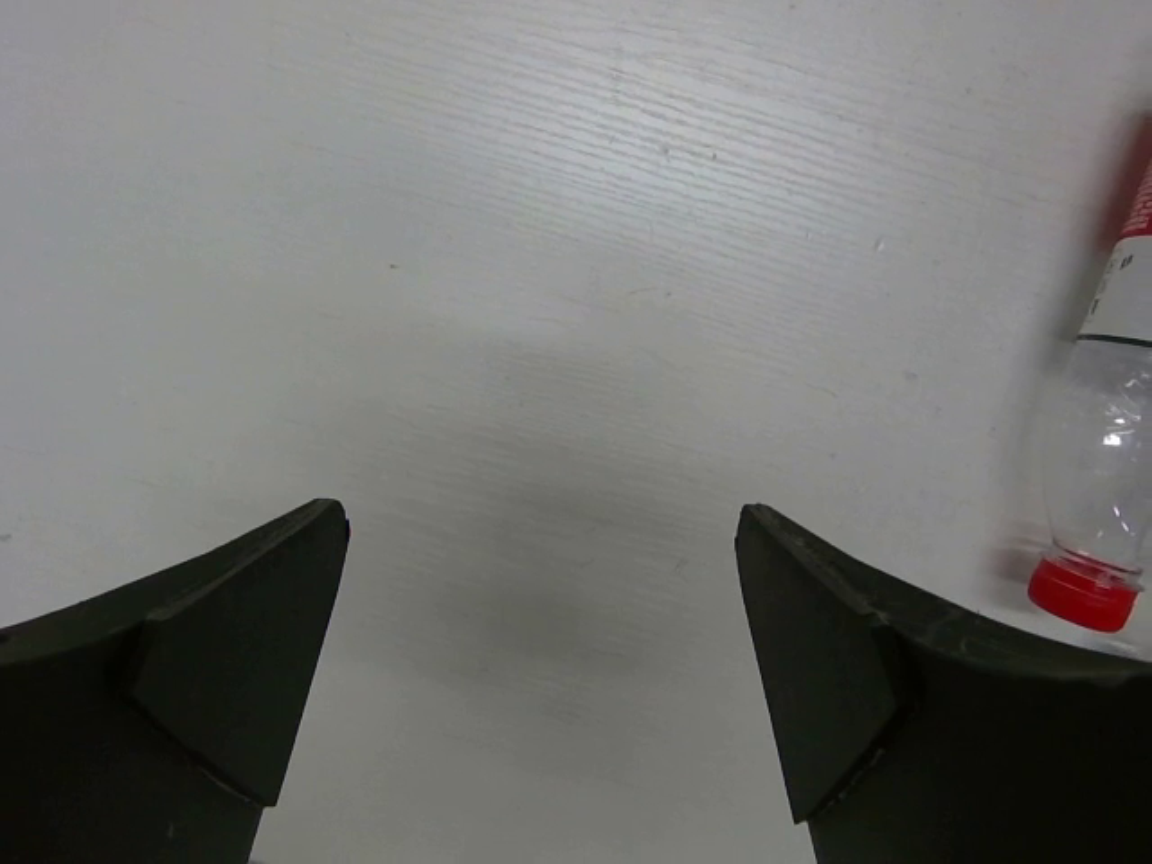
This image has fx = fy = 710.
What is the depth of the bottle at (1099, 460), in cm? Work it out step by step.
Actual size ~ 14.3 cm
Edges: (1082, 625), (1124, 226)
Apparent size = sqrt((1124 - 1082)**2 + (625 - 226)**2) = 401 px
Distance = focal length * actual size / apparent size = 710 * 14.3 / 401 = 25.3 cm
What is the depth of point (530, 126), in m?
0.269
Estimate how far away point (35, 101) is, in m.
0.276
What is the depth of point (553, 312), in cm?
28.3
